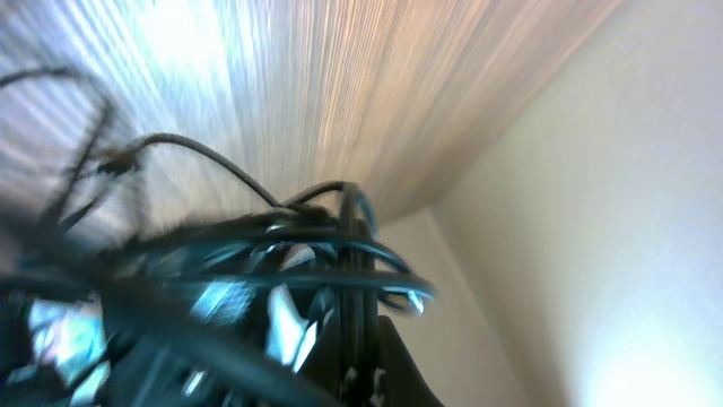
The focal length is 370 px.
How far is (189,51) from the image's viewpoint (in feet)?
0.752

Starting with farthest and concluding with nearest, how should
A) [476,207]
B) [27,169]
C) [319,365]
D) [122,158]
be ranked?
[476,207] → [122,158] → [27,169] → [319,365]

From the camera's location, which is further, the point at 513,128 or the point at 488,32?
the point at 513,128

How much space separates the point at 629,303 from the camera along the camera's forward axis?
23.14 inches

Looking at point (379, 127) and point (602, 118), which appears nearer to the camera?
point (379, 127)

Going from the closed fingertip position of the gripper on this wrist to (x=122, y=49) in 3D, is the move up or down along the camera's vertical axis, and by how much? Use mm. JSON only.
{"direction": "up", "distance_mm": 122}

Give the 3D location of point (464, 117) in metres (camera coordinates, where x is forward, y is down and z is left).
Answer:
(0.548, -0.131, -0.154)

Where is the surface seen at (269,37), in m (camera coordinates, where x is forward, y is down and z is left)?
(0.247, -0.113, 0.063)

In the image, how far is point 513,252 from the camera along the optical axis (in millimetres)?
809

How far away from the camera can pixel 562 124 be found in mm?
581

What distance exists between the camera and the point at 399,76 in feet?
1.195

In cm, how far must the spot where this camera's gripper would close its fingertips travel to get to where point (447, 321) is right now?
96.5

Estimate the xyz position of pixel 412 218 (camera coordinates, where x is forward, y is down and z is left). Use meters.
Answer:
(1.076, 0.042, -0.148)

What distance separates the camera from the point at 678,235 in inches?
18.92

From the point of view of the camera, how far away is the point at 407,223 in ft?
3.507

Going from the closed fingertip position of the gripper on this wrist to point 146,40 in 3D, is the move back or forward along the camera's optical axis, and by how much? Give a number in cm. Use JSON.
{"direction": "forward", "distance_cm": 11.4}

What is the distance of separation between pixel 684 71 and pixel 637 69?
0.162 ft

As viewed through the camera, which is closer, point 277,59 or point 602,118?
point 277,59

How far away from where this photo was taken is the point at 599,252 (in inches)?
23.83

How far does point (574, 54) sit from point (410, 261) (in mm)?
659

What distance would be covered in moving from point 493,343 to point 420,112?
768 millimetres

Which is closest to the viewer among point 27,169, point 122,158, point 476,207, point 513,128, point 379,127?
point 27,169

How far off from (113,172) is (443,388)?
90.4 centimetres

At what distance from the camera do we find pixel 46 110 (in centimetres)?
22.2

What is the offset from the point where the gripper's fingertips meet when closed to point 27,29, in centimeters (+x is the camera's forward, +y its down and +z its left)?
(8.2, -11.9, 16.2)

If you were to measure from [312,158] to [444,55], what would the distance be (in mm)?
189

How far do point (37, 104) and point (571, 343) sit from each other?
34.90 inches
